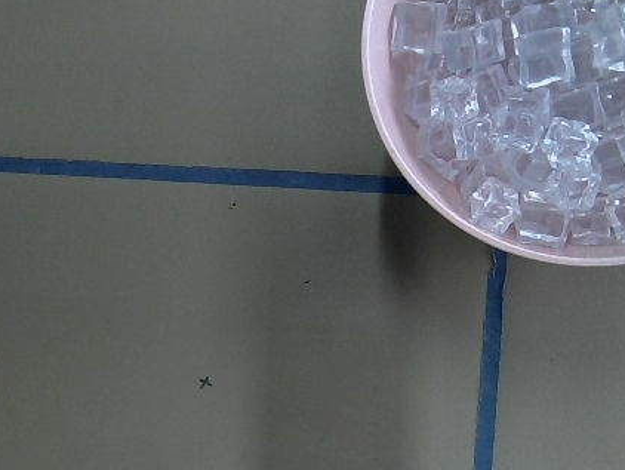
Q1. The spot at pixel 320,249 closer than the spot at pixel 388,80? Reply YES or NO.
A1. NO.

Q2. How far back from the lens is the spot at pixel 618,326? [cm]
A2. 36.8 cm.

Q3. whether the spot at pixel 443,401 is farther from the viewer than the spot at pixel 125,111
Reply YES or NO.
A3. NO.

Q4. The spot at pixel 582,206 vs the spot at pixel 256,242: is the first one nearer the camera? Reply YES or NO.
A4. YES.

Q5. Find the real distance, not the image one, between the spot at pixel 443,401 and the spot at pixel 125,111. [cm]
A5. 26.5 cm.

